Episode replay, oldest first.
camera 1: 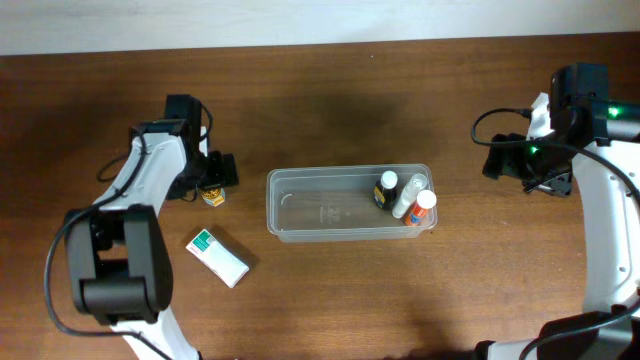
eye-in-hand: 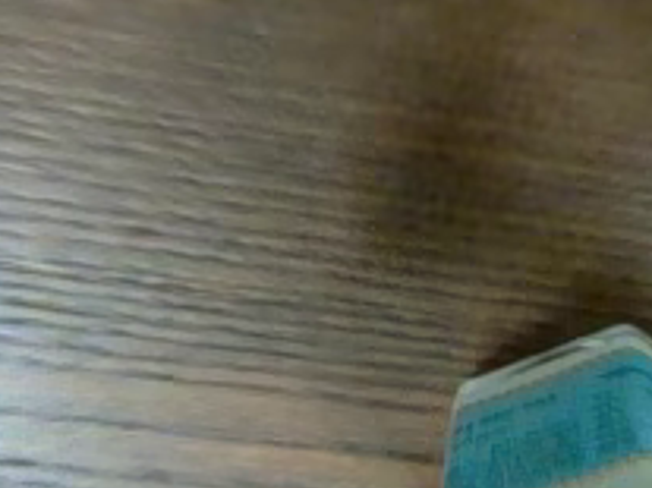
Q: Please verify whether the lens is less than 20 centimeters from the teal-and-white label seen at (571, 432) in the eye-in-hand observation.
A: Yes.
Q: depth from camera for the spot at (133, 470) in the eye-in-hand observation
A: 14.5 centimeters.
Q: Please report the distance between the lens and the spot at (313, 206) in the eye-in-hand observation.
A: 12.6 centimeters.
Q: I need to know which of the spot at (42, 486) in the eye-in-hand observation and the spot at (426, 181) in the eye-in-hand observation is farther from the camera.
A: The spot at (42, 486) in the eye-in-hand observation.
